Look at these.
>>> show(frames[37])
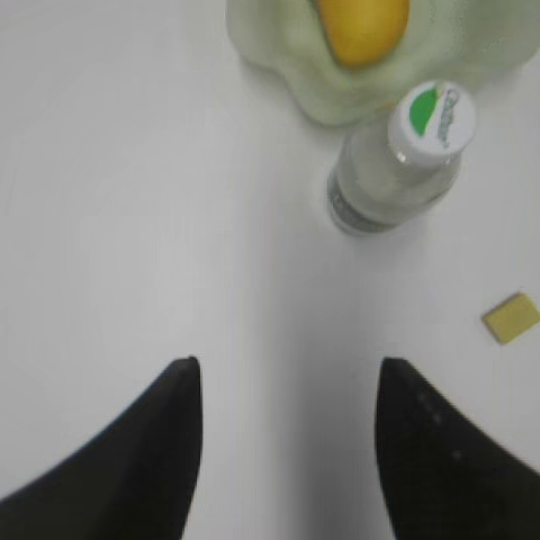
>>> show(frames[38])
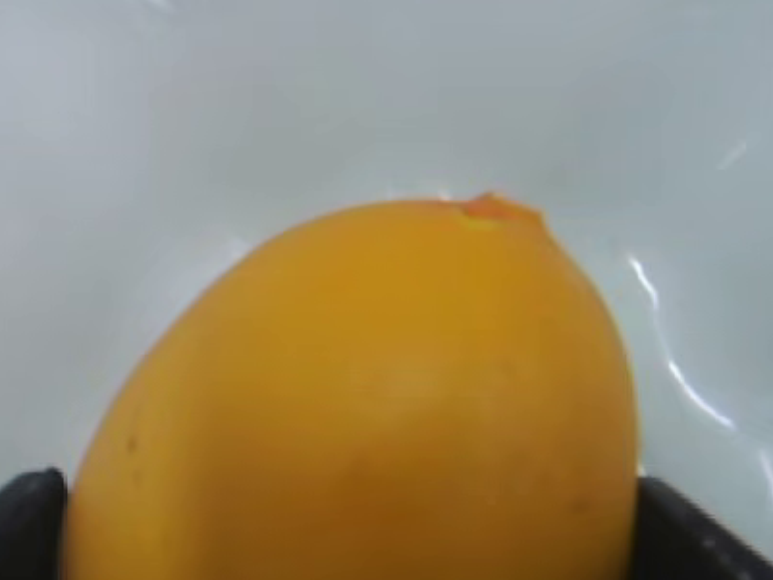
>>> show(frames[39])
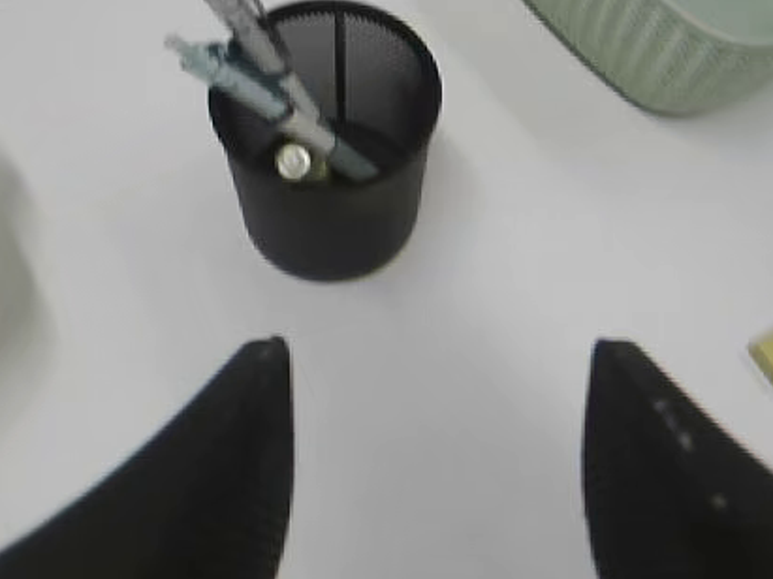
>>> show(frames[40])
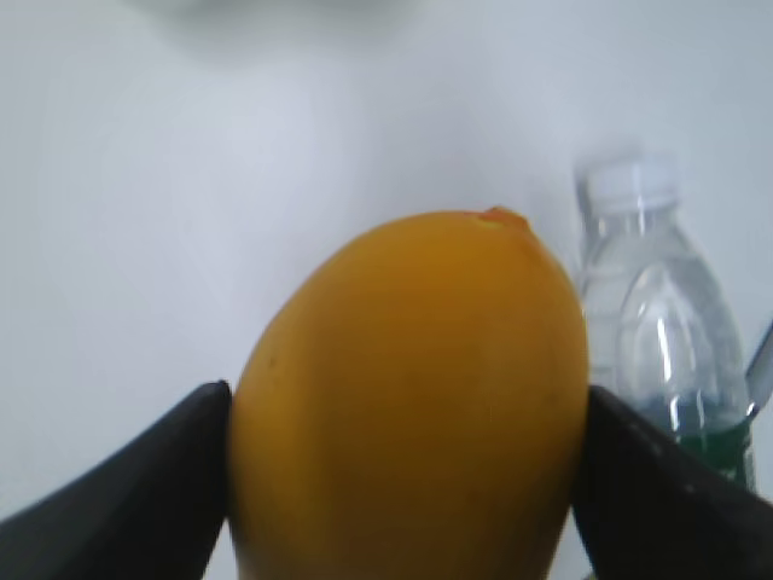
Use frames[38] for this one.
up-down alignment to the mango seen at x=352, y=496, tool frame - up 2.6 centimetres
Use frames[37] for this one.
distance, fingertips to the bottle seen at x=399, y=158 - 14.7 centimetres
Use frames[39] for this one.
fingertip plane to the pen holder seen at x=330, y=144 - 19.3 centimetres
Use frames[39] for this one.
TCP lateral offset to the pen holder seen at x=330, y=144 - left 3.3 centimetres
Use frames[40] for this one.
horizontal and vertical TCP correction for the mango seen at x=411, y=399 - right 0.2 centimetres, up 2.4 centimetres
